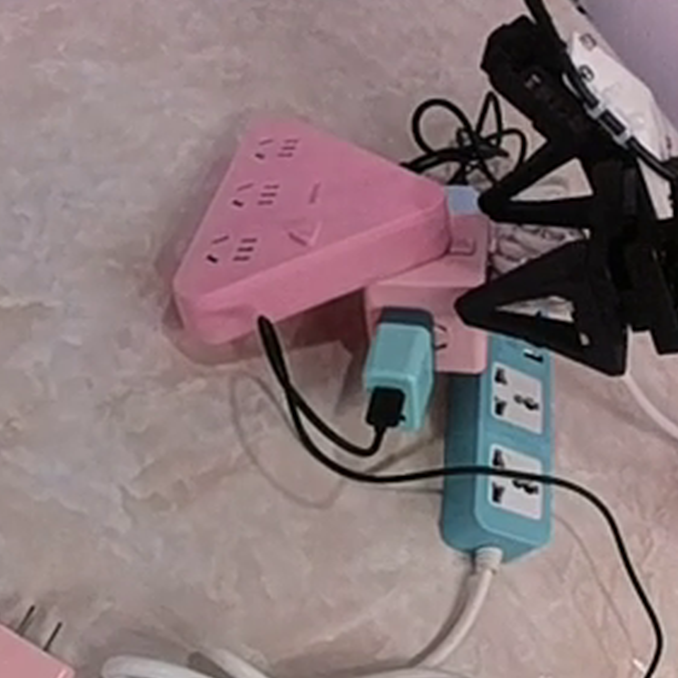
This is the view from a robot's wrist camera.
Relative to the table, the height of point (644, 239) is 6.7in.
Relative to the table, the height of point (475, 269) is 3.3in.
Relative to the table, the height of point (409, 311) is 2.2in.
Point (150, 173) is 0.0in above the table.
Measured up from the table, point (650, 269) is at 6.5in.
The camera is 13.6in above the table.
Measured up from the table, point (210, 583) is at 0.0in.
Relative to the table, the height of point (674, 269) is 6.5in.
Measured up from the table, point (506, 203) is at 4.0in.
